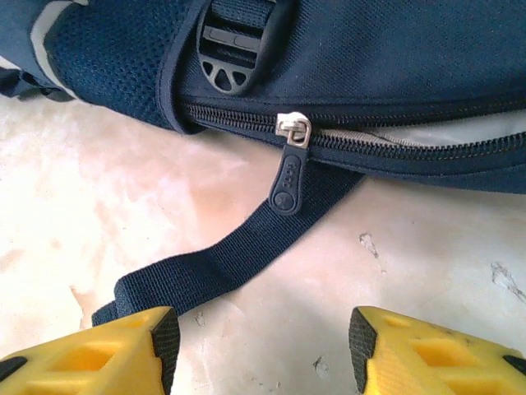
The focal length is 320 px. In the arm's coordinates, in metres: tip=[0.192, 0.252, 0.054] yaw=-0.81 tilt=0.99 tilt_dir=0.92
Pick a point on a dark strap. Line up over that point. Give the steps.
Dark strap: pixel (222, 263)
Where the gripper would land: (289, 340)
Error right in the image ≈ -0.029 m
Error up in the image ≈ 0.033 m
Image right, in the arm's axes = (cos(yaw), sin(yaw)) = (cos(-0.81), sin(-0.81)) = (0.689, -0.724)
Image up, in the arm's axes = (-sin(yaw), cos(yaw)) = (0.724, 0.689)
Move = error right × image right + error up × image up = -0.029 × (0.689, -0.724) + 0.033 × (0.724, 0.689) = (0.004, 0.044) m
Goal = tip + move = (0.192, 0.252) + (0.004, 0.044) = (0.196, 0.296) m
Length of the move = √(0.004² + 0.044²) = 0.044 m
Lined up to begin with (within 0.02 m)? 0.044 ≥ 0.02, so no
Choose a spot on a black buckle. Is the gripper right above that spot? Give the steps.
Black buckle: pixel (234, 58)
Where the gripper would land: (289, 340)
Error right in the image ≈ -0.007 m
Error up in the image ≈ 0.092 m
Image right, in the arm's axes = (cos(yaw), sin(yaw)) = (cos(-0.81), sin(-0.81)) = (0.689, -0.724)
Image up, in the arm's axes = (-sin(yaw), cos(yaw)) = (0.724, 0.689)
Move = error right × image right + error up × image up = -0.007 × (0.689, -0.724) + 0.092 × (0.724, 0.689) = (0.062, 0.068) m
Goal = tip + move = (0.192, 0.252) + (0.062, 0.068) = (0.254, 0.320) m
Length of the move = √(0.062² + 0.068²) = 0.092 m
Lined up (within 0.02 m)? 0.092 ≥ 0.02, so no
